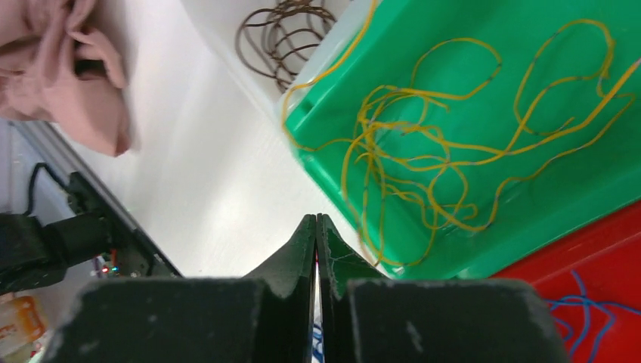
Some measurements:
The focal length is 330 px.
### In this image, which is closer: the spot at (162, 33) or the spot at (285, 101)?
The spot at (285, 101).

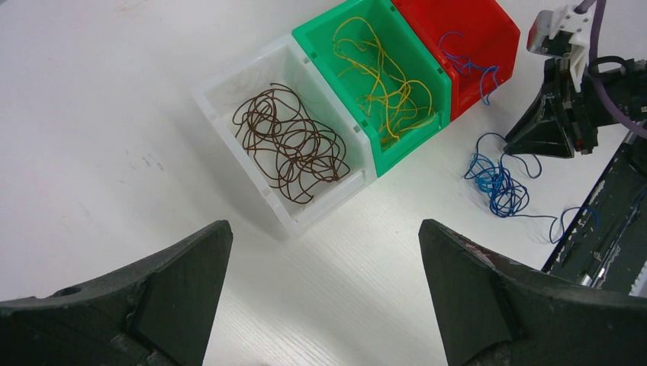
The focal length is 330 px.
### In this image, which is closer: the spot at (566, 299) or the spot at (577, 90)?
The spot at (566, 299).

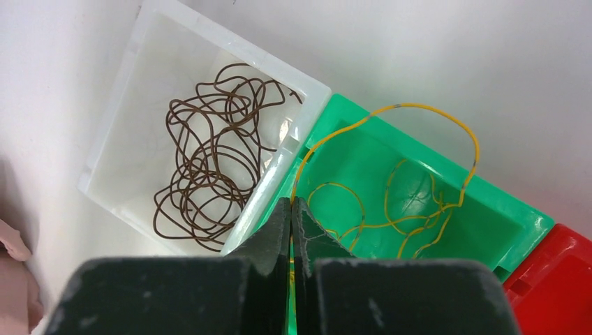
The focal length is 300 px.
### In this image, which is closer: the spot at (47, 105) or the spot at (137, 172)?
The spot at (137, 172).

